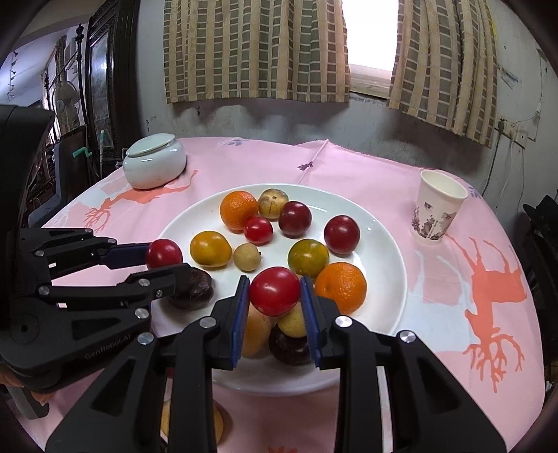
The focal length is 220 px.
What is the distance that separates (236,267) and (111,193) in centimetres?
36.4

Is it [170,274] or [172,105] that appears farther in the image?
[172,105]

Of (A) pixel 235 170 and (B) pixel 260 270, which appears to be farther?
(A) pixel 235 170

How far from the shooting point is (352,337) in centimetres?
6.5

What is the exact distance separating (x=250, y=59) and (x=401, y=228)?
799 millimetres

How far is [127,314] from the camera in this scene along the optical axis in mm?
74

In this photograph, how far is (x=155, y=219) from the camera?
28.0 centimetres

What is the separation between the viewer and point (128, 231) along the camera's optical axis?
0.862 feet

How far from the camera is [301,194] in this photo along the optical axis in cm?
28.7

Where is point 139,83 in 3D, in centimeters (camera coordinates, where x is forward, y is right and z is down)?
(95.4, -90.3, -95.0)

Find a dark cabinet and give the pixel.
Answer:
(101,86)

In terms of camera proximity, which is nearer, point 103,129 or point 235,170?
point 235,170

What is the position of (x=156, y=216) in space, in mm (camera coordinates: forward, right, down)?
(285, -179, -17)

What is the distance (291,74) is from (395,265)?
741mm

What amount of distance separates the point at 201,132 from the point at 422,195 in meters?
1.128

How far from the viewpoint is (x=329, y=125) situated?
817 millimetres

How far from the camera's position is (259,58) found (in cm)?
64.9

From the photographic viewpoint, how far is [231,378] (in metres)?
0.111
